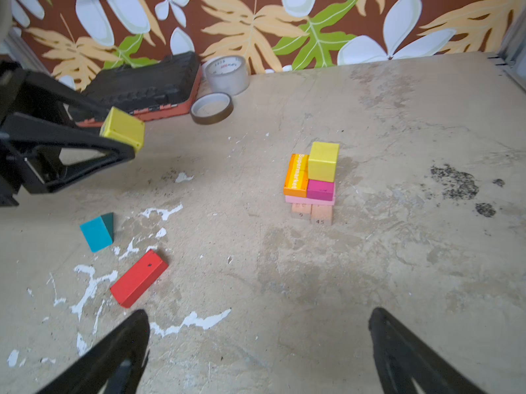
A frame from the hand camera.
**Seen from behind a backlit sign showing this photo, does the red block @ x=139, y=277 appear to the right or left of the yellow cube @ x=323, y=162?**
Right

**If this photo were rotated 90 degrees clockwise, would the yellow cube @ x=323, y=162 be above or below the teal block @ x=98, y=231?**
Below

**If paint floods the photo upward from the bottom, does the teal block @ x=98, y=231 stay clear of it longer than the yellow cube @ x=323, y=162?**
No

**Scanning the photo from top to bottom, do you reach the yellow cube @ x=323, y=162 before the teal block @ x=98, y=231?**
Yes

